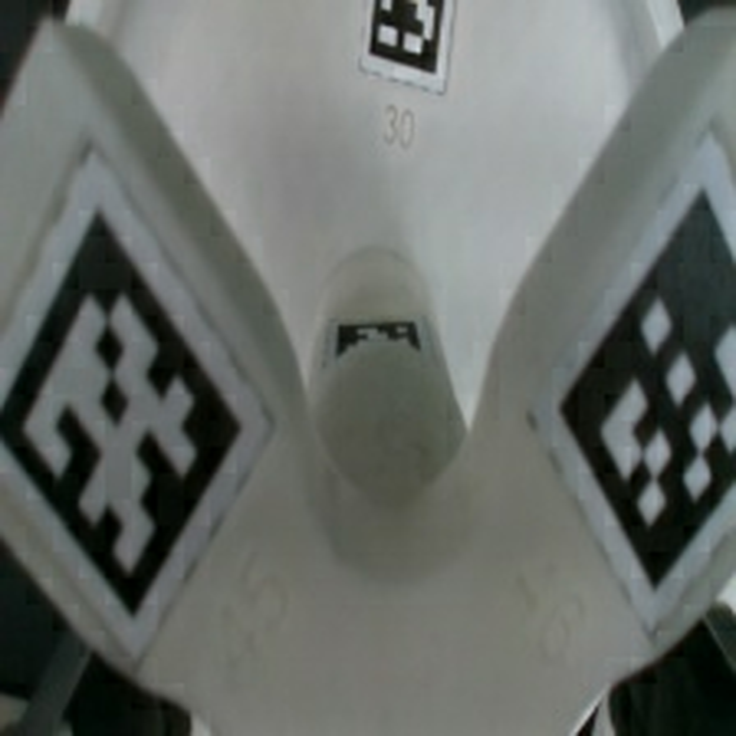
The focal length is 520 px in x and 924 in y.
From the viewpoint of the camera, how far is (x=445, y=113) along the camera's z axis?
6.24 inches

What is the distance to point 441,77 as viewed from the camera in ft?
0.514

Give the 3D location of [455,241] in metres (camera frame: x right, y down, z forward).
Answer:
(0.026, -0.022, 0.166)

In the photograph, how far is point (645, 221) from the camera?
0.048 metres

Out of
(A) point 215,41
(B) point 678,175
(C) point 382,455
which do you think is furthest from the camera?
(A) point 215,41

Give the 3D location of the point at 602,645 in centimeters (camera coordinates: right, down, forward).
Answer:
(2.6, 1.8, 5.8)

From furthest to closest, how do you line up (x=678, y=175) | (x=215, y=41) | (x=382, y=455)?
(x=215, y=41)
(x=382, y=455)
(x=678, y=175)

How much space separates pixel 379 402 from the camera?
0.095m

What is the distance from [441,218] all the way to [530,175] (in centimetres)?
2.9

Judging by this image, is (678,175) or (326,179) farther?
(326,179)

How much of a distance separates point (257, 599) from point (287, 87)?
116mm

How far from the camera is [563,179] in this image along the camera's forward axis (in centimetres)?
16.3

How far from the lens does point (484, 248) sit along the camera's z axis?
0.166 m

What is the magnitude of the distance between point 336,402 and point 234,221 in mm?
77

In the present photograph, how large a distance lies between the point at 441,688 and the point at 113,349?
0.041m

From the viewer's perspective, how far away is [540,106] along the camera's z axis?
159 millimetres

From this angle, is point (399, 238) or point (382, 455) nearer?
point (382, 455)

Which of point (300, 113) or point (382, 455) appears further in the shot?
point (300, 113)

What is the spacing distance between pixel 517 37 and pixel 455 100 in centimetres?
2.1

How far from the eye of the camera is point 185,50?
15.2 cm

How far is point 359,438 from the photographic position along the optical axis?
0.090 metres

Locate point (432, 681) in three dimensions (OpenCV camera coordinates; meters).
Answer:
(0.007, 0.021, 0.060)

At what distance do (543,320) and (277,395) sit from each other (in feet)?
0.090
